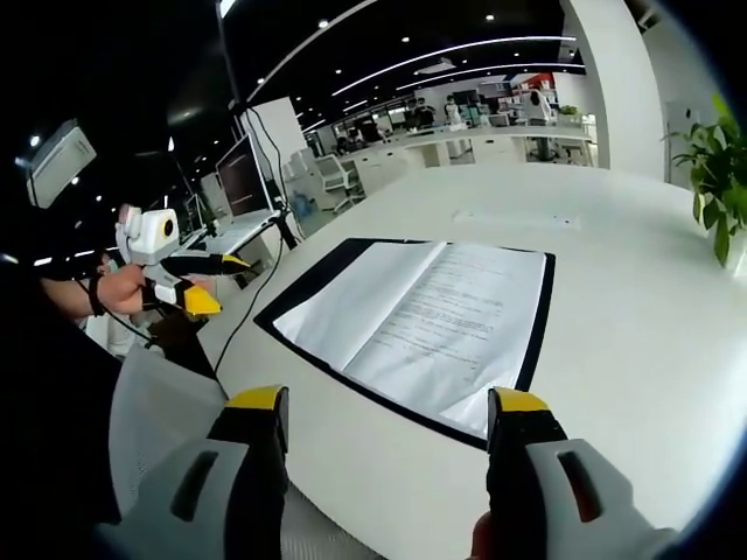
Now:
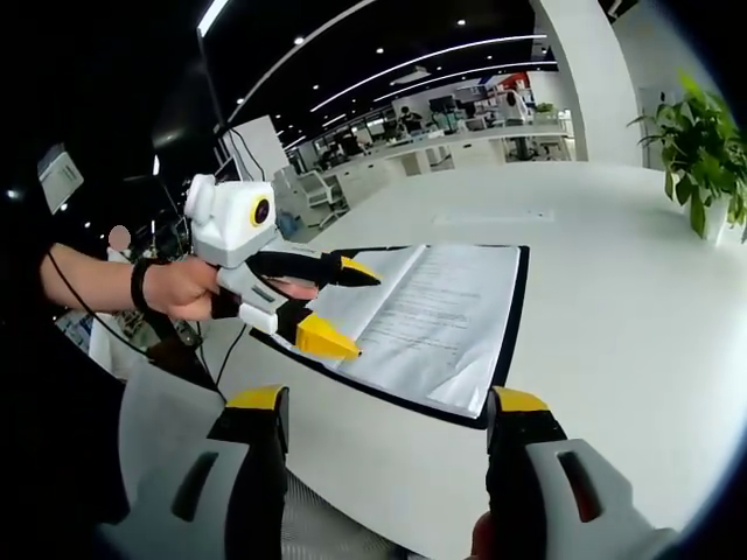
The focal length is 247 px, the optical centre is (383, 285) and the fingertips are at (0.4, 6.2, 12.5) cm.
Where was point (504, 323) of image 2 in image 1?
[527, 338]
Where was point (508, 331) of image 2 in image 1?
[530, 348]
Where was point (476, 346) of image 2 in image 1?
[497, 362]
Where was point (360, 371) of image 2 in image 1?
[369, 377]
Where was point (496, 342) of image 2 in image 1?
[518, 359]
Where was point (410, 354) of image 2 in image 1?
[425, 363]
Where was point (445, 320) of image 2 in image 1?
[465, 328]
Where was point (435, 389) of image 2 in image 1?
[451, 406]
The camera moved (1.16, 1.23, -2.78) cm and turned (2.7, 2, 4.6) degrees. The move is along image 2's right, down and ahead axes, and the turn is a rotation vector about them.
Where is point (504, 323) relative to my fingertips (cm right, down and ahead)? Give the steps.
In image 1: (527, 338)
Lens distortion: too large to triangulate
Depth ≈ 26.7 cm
Right of the camera ≈ 14.5 cm
Down from the camera ≈ 4.6 cm
From the fingertips = (right, down, depth) - fingertips = (14.5, 4.6, 26.7) - (0.4, 6.2, 12.5) = (14.1, -1.6, 14.2) cm
Would closing now pinch that exact spot? no
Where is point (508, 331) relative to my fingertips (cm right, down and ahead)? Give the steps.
In image 1: (530, 348)
Lens distortion: too large to triangulate
Depth ≈ 26.2 cm
Right of the camera ≈ 14.8 cm
Down from the camera ≈ 5.5 cm
From the fingertips = (right, down, depth) - fingertips = (14.8, 5.5, 26.2) - (0.4, 6.2, 12.5) = (14.4, -0.7, 13.7) cm
Would closing now pinch that exact spot? no
